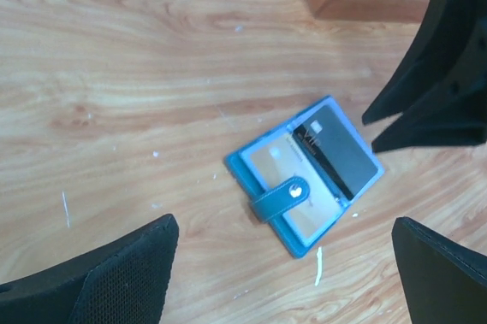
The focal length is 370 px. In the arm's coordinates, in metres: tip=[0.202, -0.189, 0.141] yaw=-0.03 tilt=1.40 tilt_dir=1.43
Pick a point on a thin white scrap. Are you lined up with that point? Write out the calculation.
Thin white scrap: pixel (319, 259)
Where the gripper would land if it went straight down: (182, 283)
Gap right in the image: about 0.116 m
Gap up in the image: about 0.036 m
Image right, in the arm's axes = (cos(yaw), sin(yaw)) = (cos(-0.03), sin(-0.03)) = (1.000, -0.030)
Image up, in the arm's axes = (-sin(yaw), cos(yaw)) = (0.030, 1.000)
Move = gap right * image right + gap up * image up = 0.116 * (1.000, -0.030) + 0.036 * (0.030, 1.000) = (0.117, 0.033) m
New position = tip + move = (0.202, -0.189) + (0.117, 0.033) = (0.319, -0.156) m
Distance to move = sqrt(0.117^2 + 0.033^2) = 0.122 m
Lined up (within 0.02 m)? 0.122 >= 0.02, so no
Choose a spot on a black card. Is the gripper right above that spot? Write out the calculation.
Black card: pixel (324, 138)
Where the gripper would land if it went straight down: (182, 283)
Gap right in the image: about 0.110 m
Gap up in the image: about 0.149 m
Image right, in the arm's axes = (cos(yaw), sin(yaw)) = (cos(-0.03), sin(-0.03)) = (1.000, -0.030)
Image up, in the arm's axes = (-sin(yaw), cos(yaw)) = (0.030, 1.000)
Move = gap right * image right + gap up * image up = 0.110 * (1.000, -0.030) + 0.149 * (0.030, 1.000) = (0.114, 0.146) m
New position = tip + move = (0.202, -0.189) + (0.114, 0.146) = (0.316, -0.043) m
Distance to move = sqrt(0.114^2 + 0.146^2) = 0.185 m
Lined up (within 0.02 m)? 0.185 >= 0.02, so no
